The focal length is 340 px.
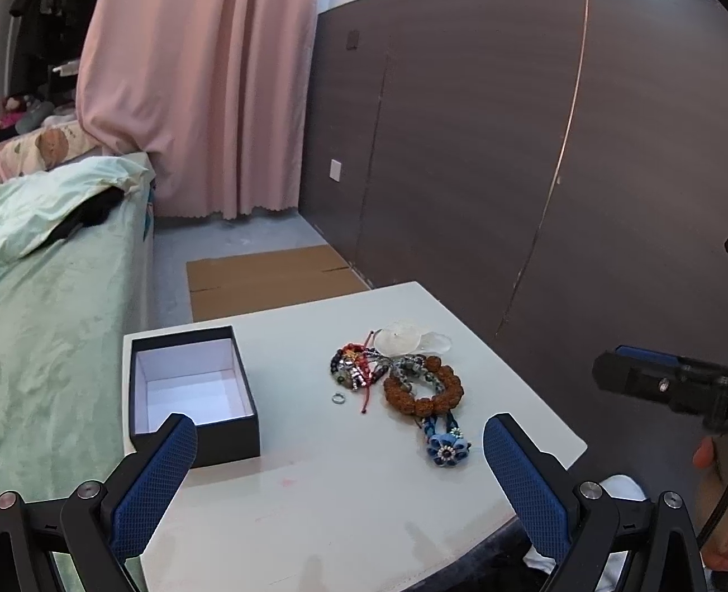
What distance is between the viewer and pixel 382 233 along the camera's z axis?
1.248 metres

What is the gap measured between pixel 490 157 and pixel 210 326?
29.37 inches

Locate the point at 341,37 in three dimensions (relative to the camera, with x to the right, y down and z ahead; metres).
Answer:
(-0.074, -1.166, 1.228)

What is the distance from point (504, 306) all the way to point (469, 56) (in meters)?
0.685

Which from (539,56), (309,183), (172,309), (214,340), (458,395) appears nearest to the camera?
(214,340)

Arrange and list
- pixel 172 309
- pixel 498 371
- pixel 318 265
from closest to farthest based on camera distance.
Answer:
pixel 498 371 < pixel 172 309 < pixel 318 265

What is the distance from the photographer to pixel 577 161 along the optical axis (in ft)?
1.893

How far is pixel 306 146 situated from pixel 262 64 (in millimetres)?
528

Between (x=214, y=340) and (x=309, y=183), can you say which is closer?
(x=214, y=340)

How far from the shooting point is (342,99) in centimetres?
132.8

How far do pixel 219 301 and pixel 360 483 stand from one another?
1045mm

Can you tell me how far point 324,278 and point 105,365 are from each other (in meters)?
1.094

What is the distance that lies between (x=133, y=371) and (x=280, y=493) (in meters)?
0.167

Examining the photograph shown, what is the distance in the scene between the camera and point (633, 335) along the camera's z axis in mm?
518

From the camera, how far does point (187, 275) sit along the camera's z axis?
126.3 cm

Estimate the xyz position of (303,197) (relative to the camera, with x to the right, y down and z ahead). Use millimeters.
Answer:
(-334, -556, 1851)

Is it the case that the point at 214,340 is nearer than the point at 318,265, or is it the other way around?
the point at 214,340

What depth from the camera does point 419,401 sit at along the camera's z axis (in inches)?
12.69

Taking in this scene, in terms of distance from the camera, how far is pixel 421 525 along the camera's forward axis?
0.232 meters

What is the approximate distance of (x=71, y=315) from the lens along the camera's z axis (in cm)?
35.8

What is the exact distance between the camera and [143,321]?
0.638 meters

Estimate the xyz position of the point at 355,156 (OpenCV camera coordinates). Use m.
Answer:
(-0.029, -0.571, 1.326)

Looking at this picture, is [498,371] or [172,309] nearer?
[498,371]
